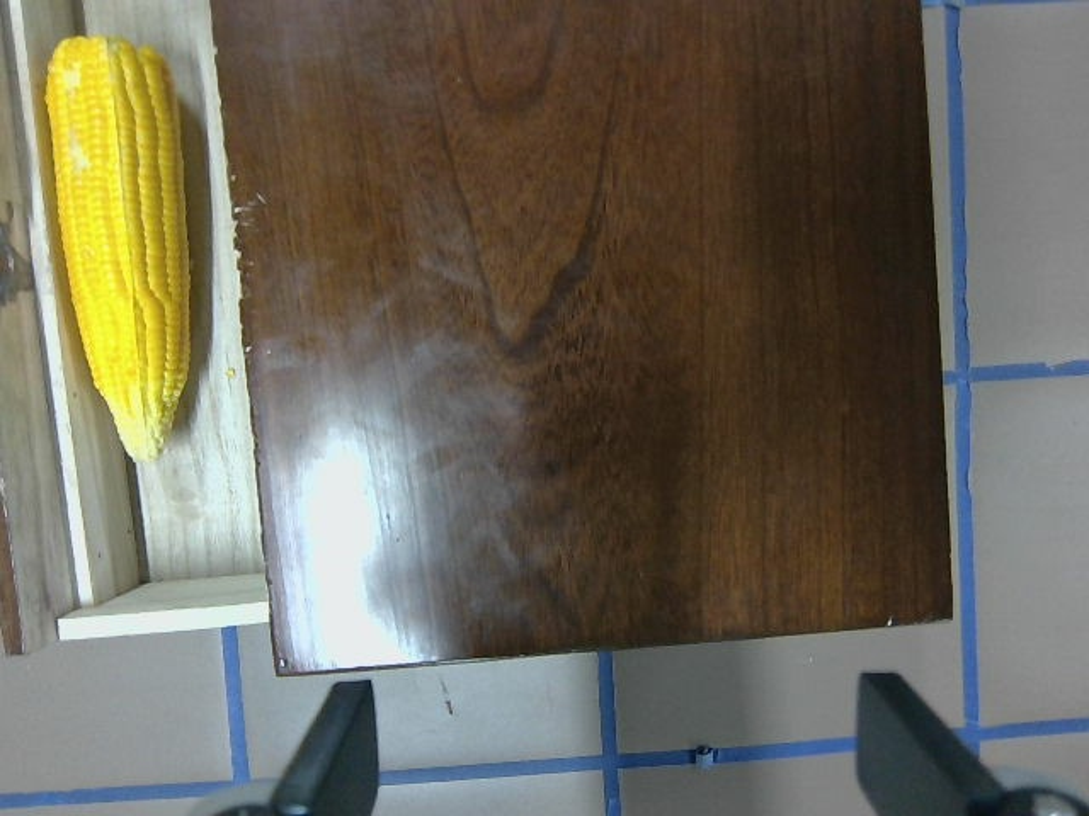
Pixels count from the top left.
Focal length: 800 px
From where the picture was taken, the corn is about 35 cm away.
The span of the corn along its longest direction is 19 cm.
